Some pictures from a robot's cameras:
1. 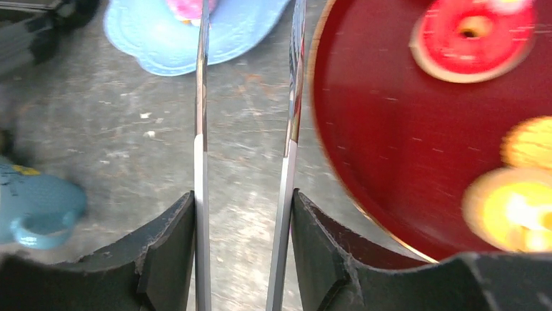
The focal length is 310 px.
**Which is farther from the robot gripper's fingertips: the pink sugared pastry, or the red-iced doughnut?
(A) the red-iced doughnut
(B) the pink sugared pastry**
B

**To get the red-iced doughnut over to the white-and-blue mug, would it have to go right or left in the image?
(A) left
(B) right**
A

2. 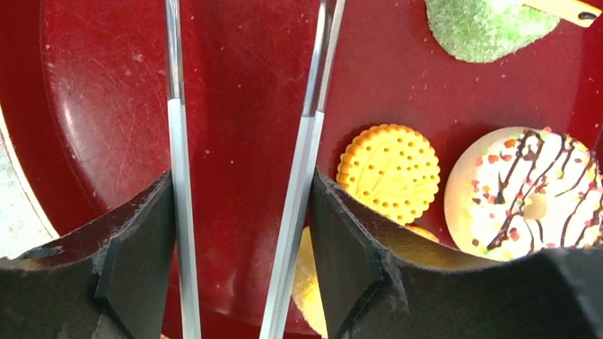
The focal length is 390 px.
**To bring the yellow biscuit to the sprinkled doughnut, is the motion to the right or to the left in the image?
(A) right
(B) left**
A

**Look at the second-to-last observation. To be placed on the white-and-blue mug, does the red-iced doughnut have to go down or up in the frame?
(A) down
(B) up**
A

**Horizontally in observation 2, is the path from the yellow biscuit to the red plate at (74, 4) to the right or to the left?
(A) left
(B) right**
A

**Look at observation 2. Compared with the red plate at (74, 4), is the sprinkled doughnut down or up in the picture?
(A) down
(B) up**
A

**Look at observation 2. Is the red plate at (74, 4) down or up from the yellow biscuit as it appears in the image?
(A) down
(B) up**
B

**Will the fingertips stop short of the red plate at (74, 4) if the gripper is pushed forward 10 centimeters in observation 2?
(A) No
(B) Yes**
A

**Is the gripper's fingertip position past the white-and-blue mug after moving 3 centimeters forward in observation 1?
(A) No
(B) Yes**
A

